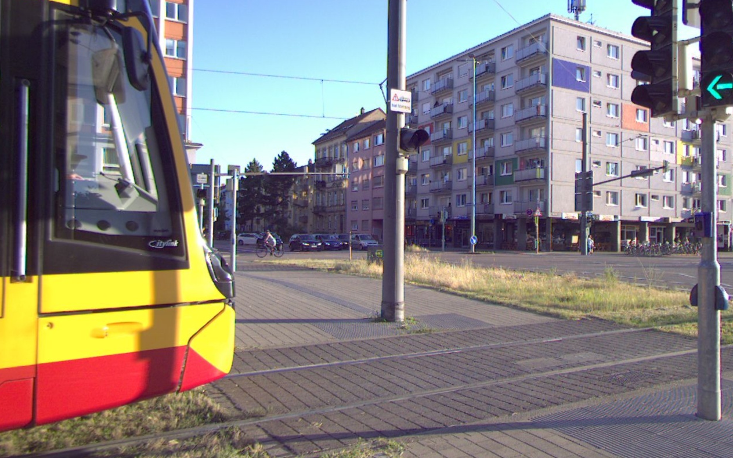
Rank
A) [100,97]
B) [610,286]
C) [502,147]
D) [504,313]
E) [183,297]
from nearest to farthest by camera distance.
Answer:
[183,297]
[100,97]
[504,313]
[610,286]
[502,147]

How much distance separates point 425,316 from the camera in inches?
357

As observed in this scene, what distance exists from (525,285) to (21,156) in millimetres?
10803

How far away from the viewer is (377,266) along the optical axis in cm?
1790

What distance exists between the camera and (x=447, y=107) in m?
64.5

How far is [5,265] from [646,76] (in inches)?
188

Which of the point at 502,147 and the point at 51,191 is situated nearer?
the point at 51,191

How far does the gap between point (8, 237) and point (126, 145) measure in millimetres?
2373

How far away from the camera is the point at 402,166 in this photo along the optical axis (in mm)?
72237

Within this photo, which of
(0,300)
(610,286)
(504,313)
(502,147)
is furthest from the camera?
(502,147)

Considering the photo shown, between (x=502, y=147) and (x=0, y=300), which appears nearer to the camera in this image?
(x=0, y=300)

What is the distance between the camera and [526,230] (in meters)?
57.8

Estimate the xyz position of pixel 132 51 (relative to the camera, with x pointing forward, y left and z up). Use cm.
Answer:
(358, 143, 105)

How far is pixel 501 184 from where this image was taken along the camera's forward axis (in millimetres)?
56659

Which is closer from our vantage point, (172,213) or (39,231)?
(39,231)

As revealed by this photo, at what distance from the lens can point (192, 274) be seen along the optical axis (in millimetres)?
4060

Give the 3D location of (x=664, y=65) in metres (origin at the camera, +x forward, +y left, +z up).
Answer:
(4.46, -2.41, 1.27)

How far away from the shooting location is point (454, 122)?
64.0 m

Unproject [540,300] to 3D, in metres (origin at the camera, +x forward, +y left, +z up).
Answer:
(10.84, -3.37, -1.32)

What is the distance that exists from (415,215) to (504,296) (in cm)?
5992

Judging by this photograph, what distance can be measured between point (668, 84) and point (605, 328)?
4993 millimetres

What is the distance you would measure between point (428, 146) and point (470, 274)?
54574 mm

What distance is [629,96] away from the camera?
4557mm
